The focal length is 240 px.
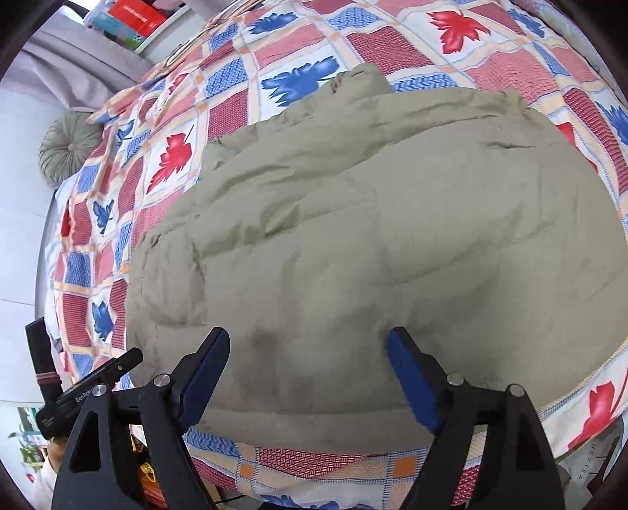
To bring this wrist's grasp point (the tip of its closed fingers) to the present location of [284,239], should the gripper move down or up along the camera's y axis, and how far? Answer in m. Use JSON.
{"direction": "up", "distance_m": 0.056}

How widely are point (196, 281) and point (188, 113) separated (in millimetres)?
422

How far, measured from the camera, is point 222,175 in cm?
20.4

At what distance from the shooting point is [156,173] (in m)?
0.405

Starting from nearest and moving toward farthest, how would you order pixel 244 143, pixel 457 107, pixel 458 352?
pixel 458 352 → pixel 457 107 → pixel 244 143

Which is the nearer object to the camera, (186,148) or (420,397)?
(420,397)

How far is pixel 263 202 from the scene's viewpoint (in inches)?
6.97

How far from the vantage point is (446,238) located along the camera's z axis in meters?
0.117

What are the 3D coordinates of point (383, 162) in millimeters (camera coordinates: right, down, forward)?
(53, -74, 152)

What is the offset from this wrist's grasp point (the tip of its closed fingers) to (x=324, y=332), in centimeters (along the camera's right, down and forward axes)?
(0.8, 0.1, 0.8)

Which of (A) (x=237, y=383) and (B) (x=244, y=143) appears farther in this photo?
(B) (x=244, y=143)

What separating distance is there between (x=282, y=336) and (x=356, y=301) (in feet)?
0.173

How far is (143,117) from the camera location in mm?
474

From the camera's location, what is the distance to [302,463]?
17.1cm

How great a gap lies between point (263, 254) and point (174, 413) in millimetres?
123

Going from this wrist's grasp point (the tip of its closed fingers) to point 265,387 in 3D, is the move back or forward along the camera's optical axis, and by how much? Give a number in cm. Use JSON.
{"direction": "forward", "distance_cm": 2.3}

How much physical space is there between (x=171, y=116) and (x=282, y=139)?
16.83 inches

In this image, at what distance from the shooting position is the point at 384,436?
11.6cm

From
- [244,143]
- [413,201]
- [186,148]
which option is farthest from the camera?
[186,148]

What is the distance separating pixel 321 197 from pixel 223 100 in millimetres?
392

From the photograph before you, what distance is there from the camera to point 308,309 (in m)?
0.145

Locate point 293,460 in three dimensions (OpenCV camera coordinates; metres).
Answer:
(-0.014, 0.183, 0.177)

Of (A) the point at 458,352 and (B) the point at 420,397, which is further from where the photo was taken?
(A) the point at 458,352

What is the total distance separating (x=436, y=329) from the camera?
115 mm

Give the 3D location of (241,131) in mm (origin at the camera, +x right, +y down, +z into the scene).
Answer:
(-85, -175, 265)

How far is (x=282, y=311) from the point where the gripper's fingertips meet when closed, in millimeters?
30

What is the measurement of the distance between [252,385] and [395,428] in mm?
102
